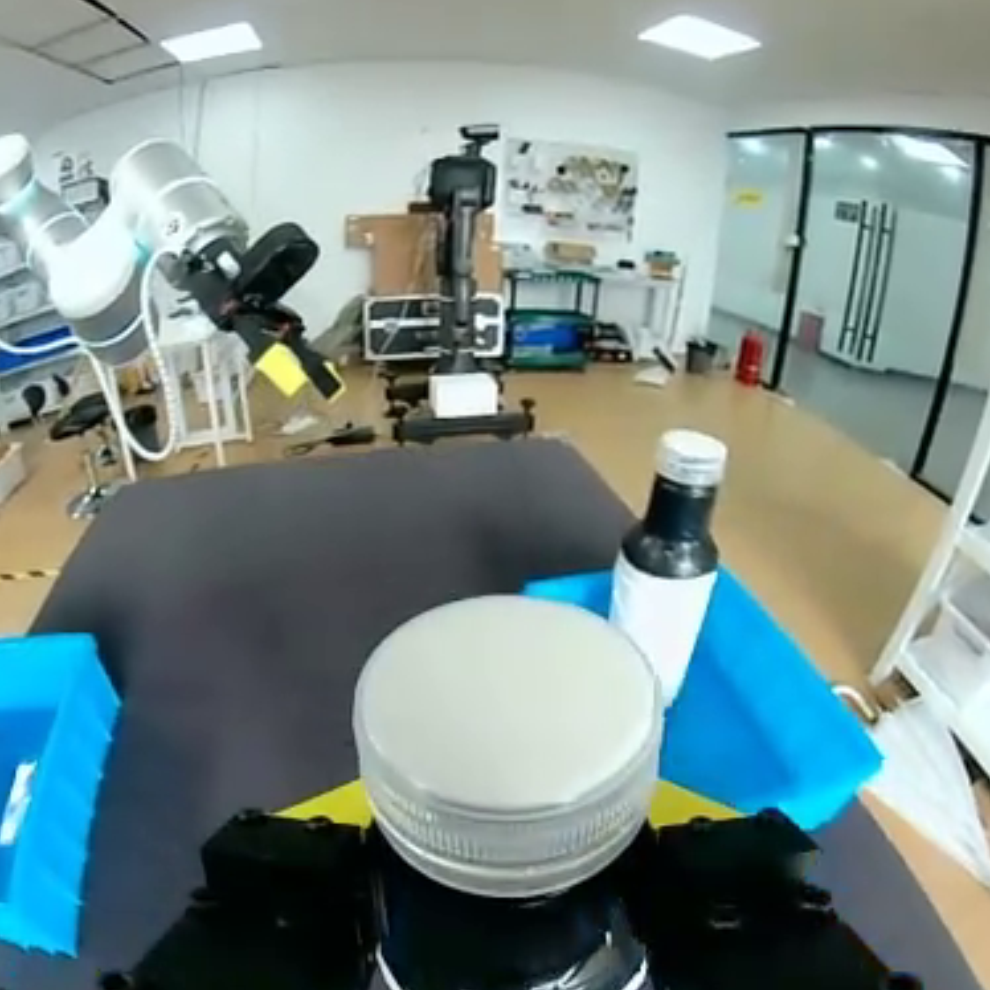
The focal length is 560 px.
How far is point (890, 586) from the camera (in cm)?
198.0
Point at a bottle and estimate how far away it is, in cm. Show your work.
Pixel: (668, 557)
Edge pixels: (620, 549), (713, 579)
Span in pixels = √((713 - 620)² + (579 - 549)²) = 98 px
Physical span ≈ 6.0 cm
Depth = focal length × physical span / span in pixels = 560 × 6.0 / 98 = 34.3 cm
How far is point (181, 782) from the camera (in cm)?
30.7
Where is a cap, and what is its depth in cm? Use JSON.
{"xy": [692, 459], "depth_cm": 29.6}
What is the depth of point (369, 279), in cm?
366.9
